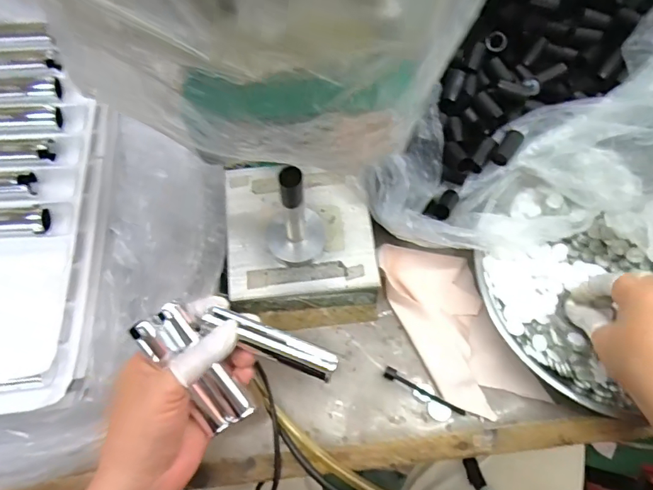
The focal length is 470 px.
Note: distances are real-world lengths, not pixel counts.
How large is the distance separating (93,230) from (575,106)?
40.6 cm

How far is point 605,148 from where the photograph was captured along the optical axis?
39.4cm

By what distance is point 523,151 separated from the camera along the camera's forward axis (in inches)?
16.33

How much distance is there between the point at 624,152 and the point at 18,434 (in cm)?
51.6

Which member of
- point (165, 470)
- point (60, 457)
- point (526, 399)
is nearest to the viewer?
point (165, 470)

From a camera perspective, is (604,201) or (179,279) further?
(604,201)

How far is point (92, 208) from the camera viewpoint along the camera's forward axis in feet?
1.140

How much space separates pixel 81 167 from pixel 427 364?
1.044ft

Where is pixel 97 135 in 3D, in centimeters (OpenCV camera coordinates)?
(-18.4, -8.8, 36.4)

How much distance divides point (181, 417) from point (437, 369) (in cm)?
21.4

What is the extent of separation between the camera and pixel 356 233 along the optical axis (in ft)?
1.290

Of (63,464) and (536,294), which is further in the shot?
(536,294)

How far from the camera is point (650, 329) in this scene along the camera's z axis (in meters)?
0.327

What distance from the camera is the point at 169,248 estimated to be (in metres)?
0.366

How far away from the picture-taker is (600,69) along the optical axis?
0.463 metres

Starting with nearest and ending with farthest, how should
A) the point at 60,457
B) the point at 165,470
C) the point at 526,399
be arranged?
the point at 165,470 < the point at 60,457 < the point at 526,399

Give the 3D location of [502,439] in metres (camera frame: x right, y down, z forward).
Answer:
(0.131, 0.145, 0.355)

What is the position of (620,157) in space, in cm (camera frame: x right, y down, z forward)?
(24.1, -7.2, 39.7)

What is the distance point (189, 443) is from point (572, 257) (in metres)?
0.359

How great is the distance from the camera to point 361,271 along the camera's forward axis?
1.254 ft

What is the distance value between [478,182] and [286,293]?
7.82 inches

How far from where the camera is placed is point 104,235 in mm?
349

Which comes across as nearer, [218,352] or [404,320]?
[218,352]
